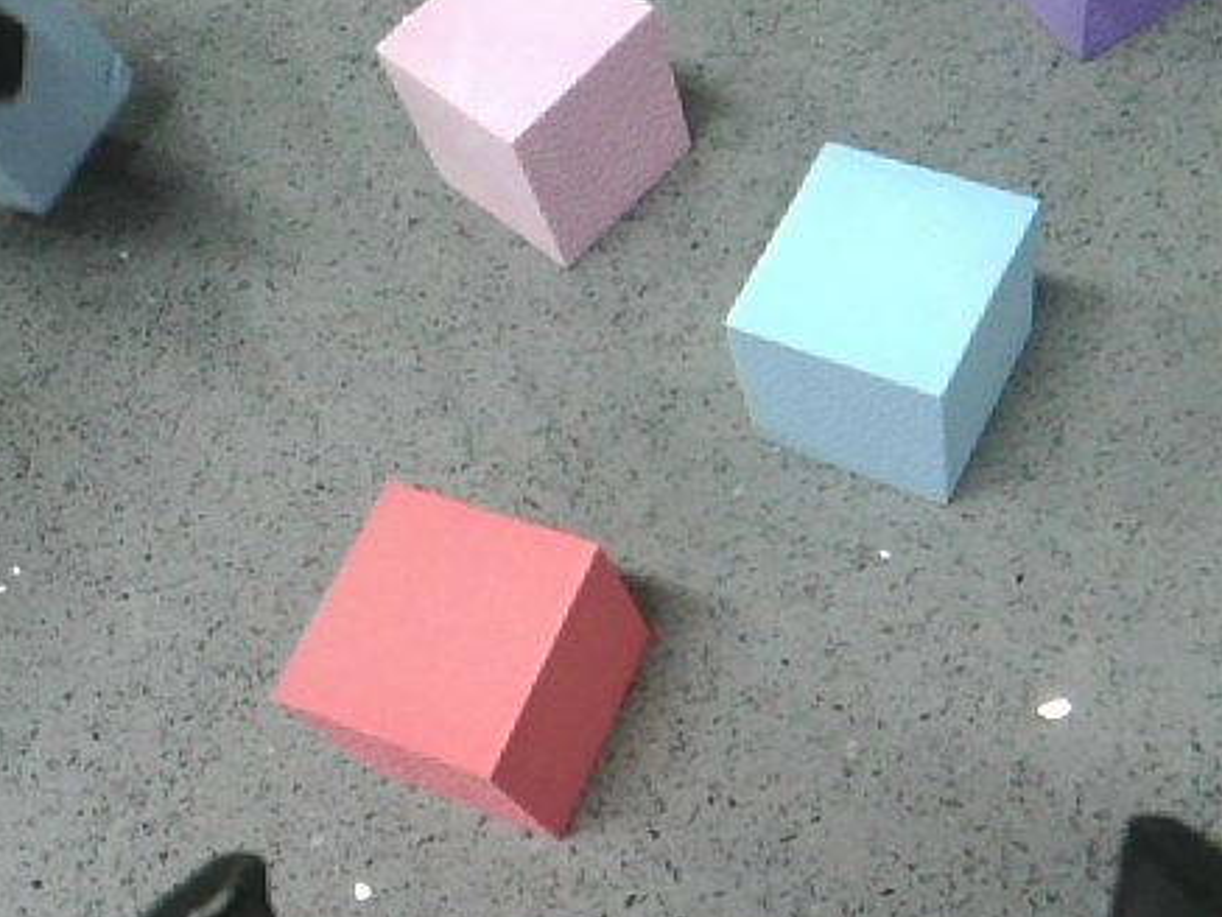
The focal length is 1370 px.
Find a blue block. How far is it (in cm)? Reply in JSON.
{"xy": [879, 322], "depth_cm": 33.6}
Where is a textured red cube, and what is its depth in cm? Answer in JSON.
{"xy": [476, 638], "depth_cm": 32.1}
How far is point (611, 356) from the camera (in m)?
0.420
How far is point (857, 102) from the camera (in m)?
0.443
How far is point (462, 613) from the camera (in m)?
0.324
